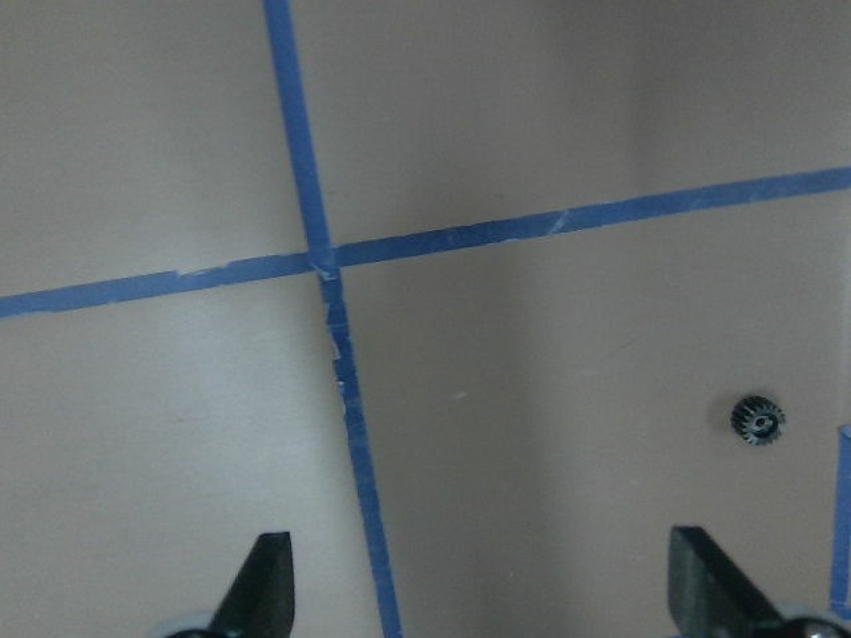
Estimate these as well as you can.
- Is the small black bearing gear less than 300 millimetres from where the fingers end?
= Yep
